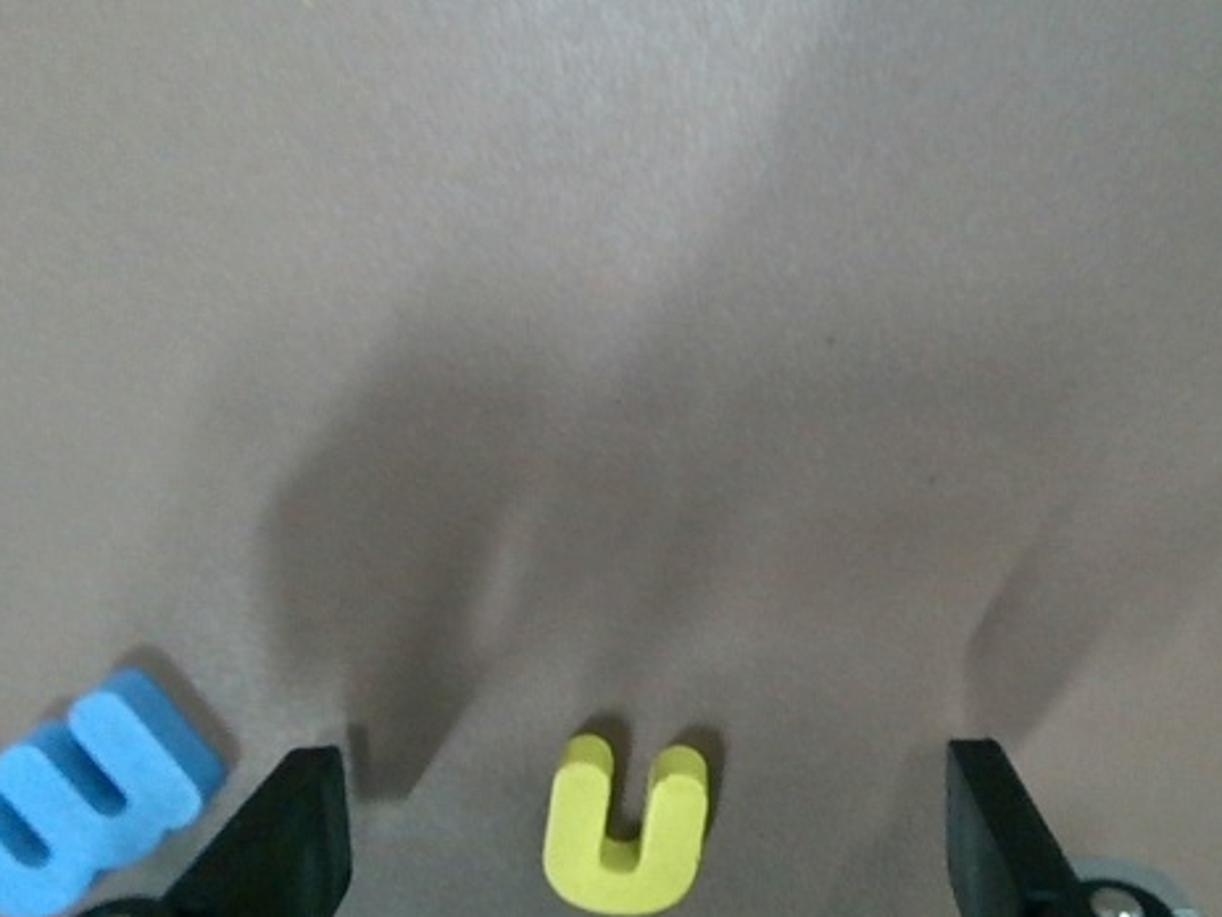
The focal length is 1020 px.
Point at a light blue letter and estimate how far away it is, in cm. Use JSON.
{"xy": [67, 791], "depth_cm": 14.4}
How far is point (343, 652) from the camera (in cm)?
15.1
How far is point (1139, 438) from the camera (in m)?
0.151
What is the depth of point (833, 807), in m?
0.158
